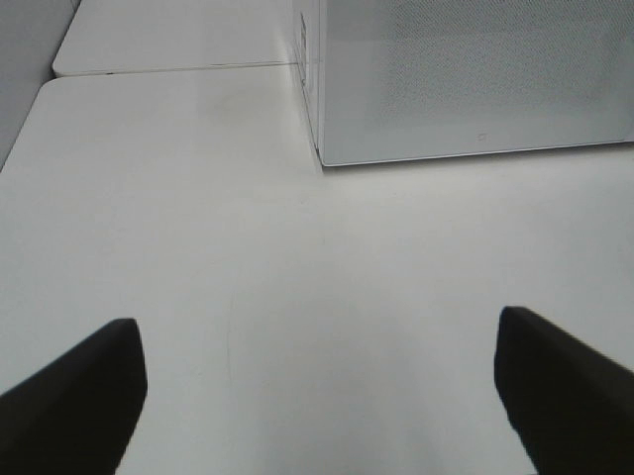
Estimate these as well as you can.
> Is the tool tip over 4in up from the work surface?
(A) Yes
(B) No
(A)
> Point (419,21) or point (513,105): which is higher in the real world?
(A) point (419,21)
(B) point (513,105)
(A)
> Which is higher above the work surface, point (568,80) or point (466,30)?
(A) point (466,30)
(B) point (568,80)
(A)
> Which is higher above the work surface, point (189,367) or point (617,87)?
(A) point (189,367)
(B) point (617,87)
(B)
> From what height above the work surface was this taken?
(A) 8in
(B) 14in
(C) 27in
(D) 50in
(B)
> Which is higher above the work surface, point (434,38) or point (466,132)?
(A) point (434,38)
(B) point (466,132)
(A)
